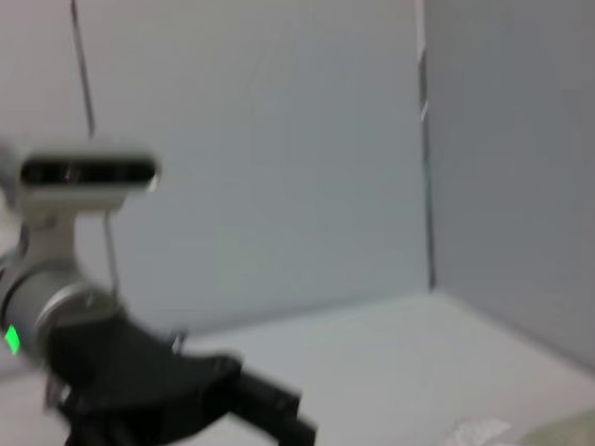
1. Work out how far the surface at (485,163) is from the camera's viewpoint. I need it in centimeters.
72.2 cm or so.
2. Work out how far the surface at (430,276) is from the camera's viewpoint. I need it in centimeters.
87.6 cm or so.
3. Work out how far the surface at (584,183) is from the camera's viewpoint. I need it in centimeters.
58.0 cm or so.
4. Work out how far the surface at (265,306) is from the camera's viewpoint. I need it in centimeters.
82.9 cm or so.
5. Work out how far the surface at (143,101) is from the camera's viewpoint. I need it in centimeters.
74.2 cm or so.
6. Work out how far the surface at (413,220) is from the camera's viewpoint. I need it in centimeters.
85.9 cm or so.
